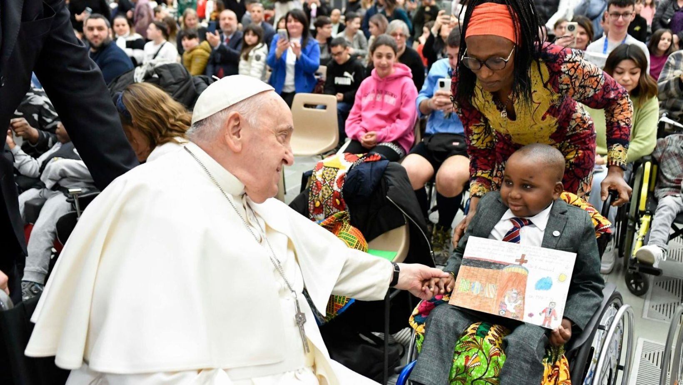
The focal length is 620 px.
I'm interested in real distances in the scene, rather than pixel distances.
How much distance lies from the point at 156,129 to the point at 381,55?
2495mm

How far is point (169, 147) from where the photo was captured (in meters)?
2.83

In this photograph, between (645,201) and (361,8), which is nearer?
(645,201)

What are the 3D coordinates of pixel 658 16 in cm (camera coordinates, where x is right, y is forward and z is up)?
(411, 809, 228)

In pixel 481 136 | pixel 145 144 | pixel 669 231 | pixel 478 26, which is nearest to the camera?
pixel 478 26

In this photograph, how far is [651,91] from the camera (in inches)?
171

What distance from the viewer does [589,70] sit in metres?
2.37

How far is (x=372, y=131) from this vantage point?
503 centimetres

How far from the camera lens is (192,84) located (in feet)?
15.2

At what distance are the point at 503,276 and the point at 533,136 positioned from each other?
612 mm

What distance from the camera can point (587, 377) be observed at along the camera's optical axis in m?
2.28

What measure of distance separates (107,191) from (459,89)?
1.47 m

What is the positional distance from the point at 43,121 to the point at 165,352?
3.81 m

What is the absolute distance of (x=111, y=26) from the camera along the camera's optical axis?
35.0ft

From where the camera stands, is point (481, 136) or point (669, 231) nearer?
point (481, 136)

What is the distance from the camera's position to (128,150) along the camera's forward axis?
2.19m

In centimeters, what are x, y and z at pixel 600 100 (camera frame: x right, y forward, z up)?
(103, 248, 37)

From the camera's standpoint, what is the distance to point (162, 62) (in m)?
4.80

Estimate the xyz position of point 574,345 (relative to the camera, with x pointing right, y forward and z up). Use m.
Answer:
(0.82, 2.19, -0.54)

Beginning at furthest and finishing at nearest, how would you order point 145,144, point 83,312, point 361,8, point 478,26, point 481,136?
point 361,8 > point 145,144 > point 481,136 > point 478,26 > point 83,312

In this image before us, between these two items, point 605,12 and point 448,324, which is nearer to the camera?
point 448,324

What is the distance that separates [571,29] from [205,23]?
7897mm

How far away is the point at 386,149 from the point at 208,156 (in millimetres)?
3209
